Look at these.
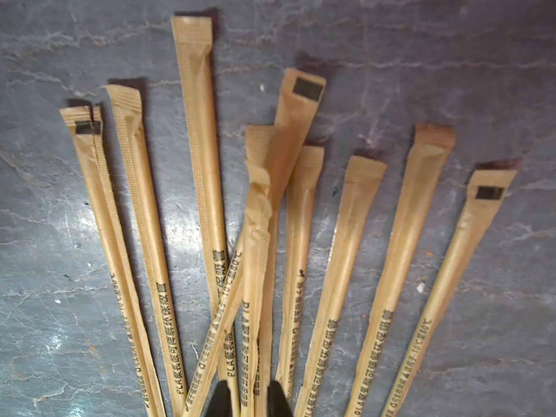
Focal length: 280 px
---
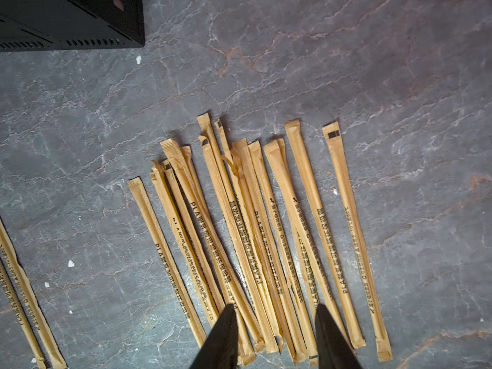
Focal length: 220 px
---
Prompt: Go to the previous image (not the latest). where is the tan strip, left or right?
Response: left

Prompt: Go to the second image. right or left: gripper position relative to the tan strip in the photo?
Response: left

